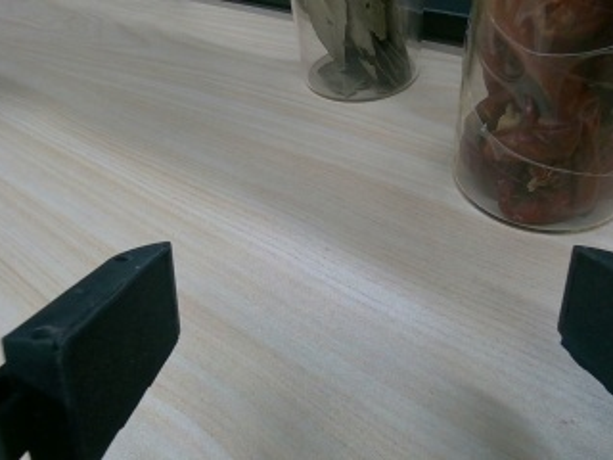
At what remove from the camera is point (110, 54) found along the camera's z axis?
11.77 inches

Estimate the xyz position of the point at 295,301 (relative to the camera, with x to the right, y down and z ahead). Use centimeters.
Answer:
(-0.3, 2.4, 14.2)

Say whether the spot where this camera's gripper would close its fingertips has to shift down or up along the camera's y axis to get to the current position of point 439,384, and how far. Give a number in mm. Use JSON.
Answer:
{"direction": "down", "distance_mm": 37}

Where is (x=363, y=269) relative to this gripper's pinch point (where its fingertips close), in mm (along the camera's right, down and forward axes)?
(5, 7, 34)

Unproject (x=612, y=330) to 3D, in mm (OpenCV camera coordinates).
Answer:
(56, 18, 72)

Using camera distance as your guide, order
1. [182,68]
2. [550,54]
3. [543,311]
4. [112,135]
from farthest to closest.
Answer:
[182,68] → [112,135] → [543,311] → [550,54]

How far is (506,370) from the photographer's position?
0.378 feet

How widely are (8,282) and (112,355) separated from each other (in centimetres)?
13.0

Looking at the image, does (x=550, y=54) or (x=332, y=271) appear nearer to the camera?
(x=550, y=54)

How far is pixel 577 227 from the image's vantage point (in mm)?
140

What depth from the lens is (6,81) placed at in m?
0.295

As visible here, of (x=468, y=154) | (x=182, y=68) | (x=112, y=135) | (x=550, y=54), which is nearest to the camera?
(x=550, y=54)

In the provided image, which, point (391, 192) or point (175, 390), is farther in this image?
point (391, 192)

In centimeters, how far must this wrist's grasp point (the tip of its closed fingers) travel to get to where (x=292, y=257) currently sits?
4.8

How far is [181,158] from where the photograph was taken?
20.5 centimetres

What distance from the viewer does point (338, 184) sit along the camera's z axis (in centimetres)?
17.6

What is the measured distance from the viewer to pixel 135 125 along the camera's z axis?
231mm

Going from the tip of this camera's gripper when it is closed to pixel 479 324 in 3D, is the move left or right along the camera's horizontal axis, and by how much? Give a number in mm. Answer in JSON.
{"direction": "right", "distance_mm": 38}

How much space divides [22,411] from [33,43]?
1.203 ft

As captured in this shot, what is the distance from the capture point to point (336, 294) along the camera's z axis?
5.56 inches

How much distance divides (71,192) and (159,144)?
4.6 centimetres

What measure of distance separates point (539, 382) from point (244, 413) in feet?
0.274

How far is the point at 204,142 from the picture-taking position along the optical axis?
21.1cm

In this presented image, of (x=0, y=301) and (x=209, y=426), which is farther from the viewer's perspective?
(x=0, y=301)

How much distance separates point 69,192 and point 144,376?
15.2 centimetres

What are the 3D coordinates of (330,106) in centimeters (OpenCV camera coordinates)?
(1.3, -6.4, 21.6)
